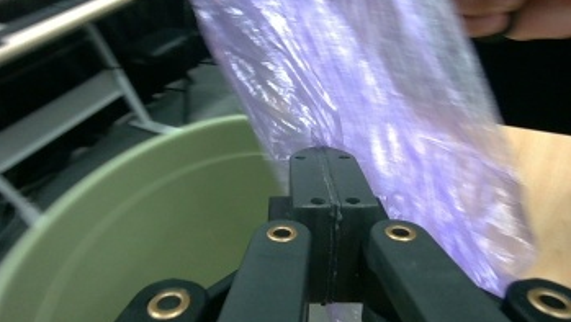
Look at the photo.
Is point (x=8, y=95) at less than 70 cm from the camera? Write 1 for yes and 0 for no.
0
which one closer to camera, point (x=364, y=192) or point (x=262, y=262)?
Point (x=262, y=262)
So how far is point (x=364, y=192) from point (x=141, y=72)? [centimetres]
225.2 cm
Is point (x=269, y=51) out past 10 cm from the camera? Write 1 for yes and 0 for no.
1
